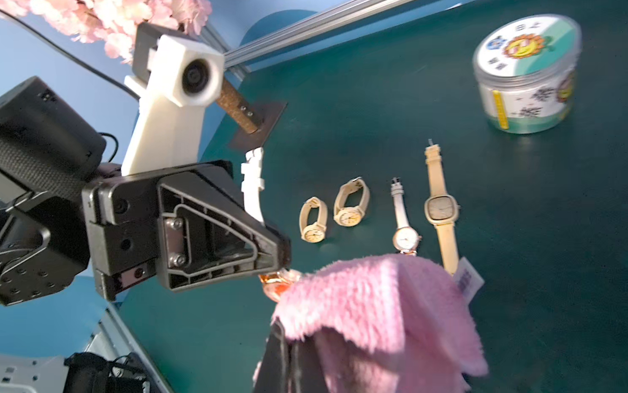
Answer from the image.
the spot at [412, 107] camera distance	19 in
farther one between the spot at [459, 234] and the spot at [92, 313]	the spot at [92, 313]
the spot at [619, 136] depth from viewpoint	12 in
camera-to-spot at [309, 220] distance	19 in
the spot at [619, 136] ↔ the spot at [459, 234] distance	7 in
the spot at [527, 209] z distance from camera	13 in
the spot at [326, 328] distance to camera	4 in
